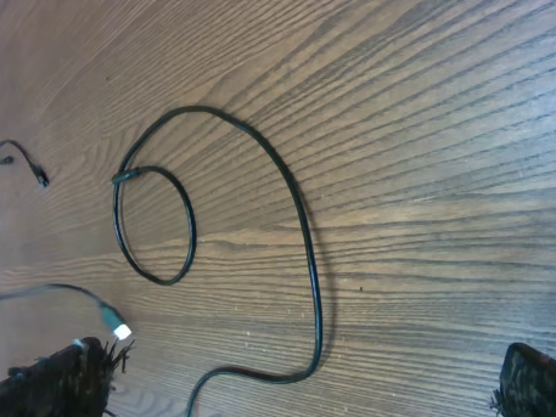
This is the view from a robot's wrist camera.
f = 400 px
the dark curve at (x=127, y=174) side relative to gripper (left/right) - Left
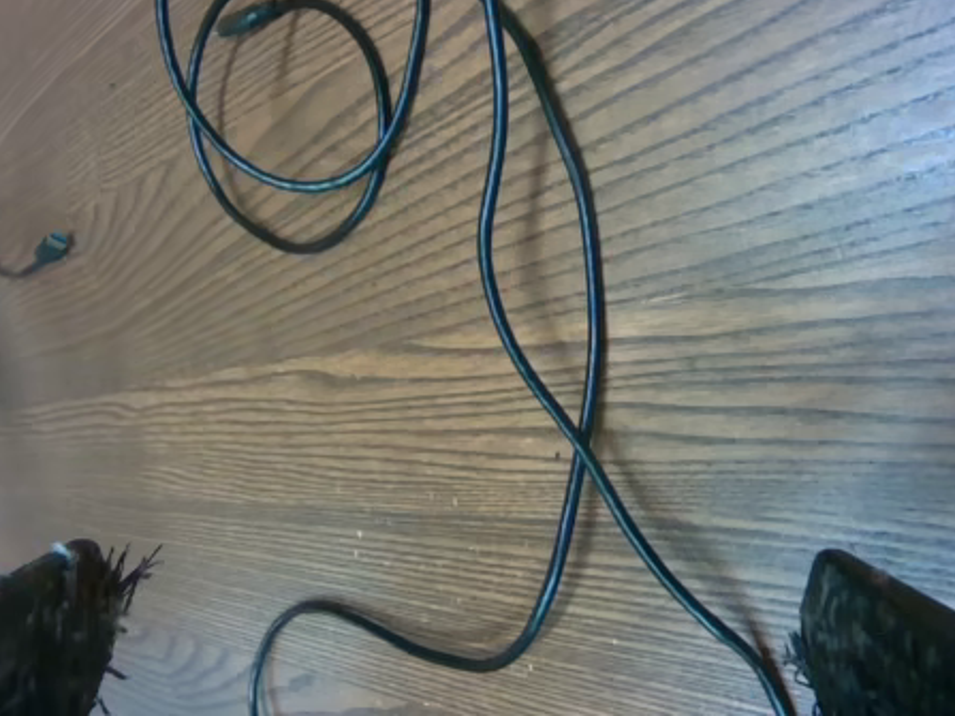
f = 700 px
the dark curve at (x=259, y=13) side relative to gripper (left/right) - Left
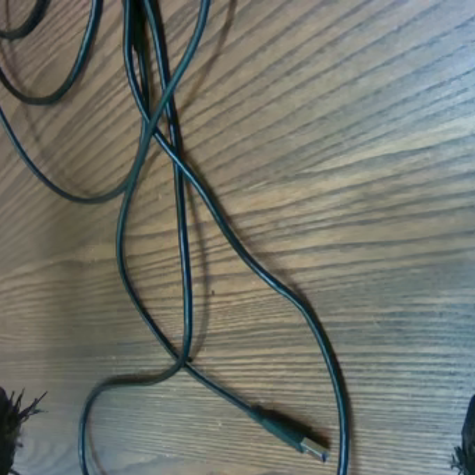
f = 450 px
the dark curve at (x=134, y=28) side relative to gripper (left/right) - Left
